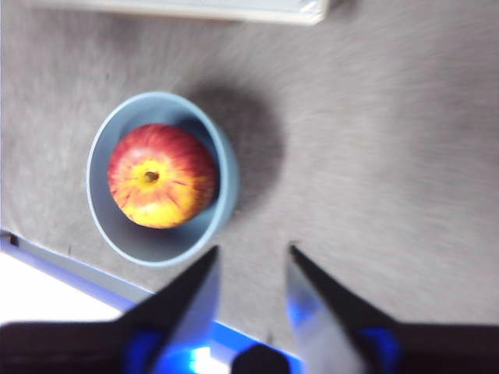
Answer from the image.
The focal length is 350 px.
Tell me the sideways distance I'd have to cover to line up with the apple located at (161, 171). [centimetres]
Something like 6.3 centimetres to the left.
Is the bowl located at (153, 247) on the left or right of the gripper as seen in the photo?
Hmm, left.
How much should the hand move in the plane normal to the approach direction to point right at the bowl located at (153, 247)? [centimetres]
It's 7.7 centimetres to the left and 6.7 centimetres down.
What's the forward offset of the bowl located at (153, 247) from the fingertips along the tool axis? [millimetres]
116 millimetres in the pointing direction.
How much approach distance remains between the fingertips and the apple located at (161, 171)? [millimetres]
Something like 109 millimetres.
